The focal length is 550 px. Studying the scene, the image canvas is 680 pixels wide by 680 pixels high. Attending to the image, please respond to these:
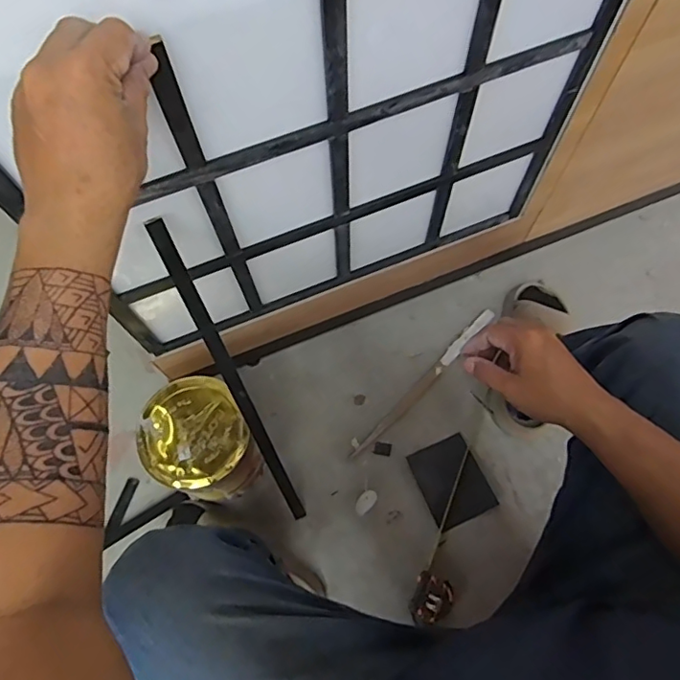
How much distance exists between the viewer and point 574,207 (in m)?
1.075

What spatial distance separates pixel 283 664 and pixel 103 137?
0.413m

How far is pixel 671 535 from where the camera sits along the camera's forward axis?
46.2cm

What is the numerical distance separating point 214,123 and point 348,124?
0.137 metres

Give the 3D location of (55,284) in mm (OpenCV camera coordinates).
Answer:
(-166, -32, 322)

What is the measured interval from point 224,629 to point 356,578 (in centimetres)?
51.2

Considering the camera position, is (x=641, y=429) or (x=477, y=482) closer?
(x=641, y=429)

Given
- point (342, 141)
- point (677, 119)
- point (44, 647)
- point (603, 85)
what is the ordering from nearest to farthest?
point (44, 647), point (342, 141), point (603, 85), point (677, 119)

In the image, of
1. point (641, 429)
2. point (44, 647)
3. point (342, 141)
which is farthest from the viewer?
point (342, 141)

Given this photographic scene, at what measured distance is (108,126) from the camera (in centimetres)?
33.6

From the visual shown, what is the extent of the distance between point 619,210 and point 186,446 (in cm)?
92.7

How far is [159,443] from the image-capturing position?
786mm

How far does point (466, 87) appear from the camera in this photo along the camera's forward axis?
58.1cm

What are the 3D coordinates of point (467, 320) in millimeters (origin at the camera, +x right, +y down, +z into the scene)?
(246, -38, 1063)

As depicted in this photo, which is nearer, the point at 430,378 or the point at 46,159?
the point at 46,159

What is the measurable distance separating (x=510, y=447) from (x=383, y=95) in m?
0.662

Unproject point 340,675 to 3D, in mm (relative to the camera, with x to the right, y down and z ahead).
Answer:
(0, 281, 464)

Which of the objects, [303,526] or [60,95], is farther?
[303,526]

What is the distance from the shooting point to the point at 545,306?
1016 millimetres

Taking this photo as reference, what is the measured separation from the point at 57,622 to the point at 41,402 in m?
0.112

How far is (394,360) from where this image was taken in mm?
1041

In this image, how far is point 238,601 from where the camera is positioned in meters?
0.454

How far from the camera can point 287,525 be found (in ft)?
3.062
